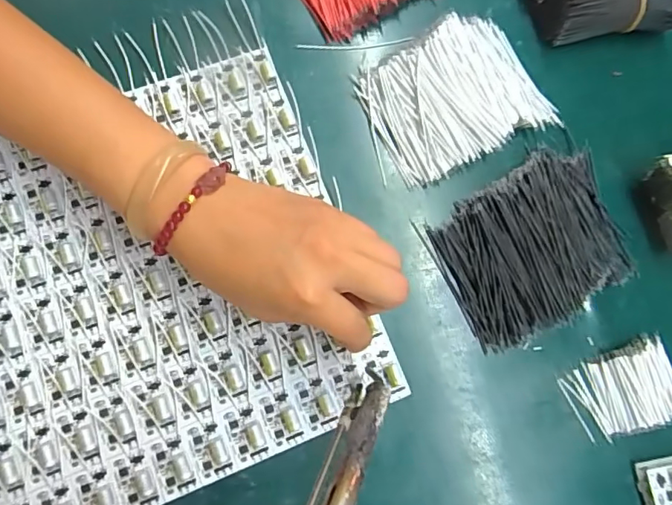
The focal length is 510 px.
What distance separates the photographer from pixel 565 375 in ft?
1.112

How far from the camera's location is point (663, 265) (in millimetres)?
355

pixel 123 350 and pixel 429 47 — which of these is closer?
pixel 123 350

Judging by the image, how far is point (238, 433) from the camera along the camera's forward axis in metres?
0.305

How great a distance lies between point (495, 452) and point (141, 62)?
33.5 centimetres

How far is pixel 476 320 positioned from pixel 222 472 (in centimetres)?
18.0

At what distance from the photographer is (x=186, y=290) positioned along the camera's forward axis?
0.309m

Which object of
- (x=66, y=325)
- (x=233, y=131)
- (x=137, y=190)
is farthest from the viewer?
(x=233, y=131)

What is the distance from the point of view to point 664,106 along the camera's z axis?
1.218 feet

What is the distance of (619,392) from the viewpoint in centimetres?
33.7

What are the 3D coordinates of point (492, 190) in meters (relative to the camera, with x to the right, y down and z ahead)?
(0.099, -0.040, 0.335)

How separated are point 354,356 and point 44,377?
18.5 centimetres

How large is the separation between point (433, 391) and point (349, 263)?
0.398ft

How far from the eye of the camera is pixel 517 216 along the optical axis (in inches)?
12.99

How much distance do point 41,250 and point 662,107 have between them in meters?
0.425

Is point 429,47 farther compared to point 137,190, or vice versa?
point 429,47

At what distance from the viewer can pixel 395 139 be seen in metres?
0.341

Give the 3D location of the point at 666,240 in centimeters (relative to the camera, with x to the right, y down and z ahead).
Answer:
(21.2, -0.9, 35.2)

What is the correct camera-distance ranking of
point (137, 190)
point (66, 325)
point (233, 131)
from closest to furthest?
point (137, 190)
point (66, 325)
point (233, 131)

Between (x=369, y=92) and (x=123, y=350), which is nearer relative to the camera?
(x=123, y=350)

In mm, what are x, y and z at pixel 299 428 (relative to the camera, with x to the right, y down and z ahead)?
(-23, 104, 310)

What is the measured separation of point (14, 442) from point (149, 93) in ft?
0.740

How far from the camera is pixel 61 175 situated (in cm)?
30.4
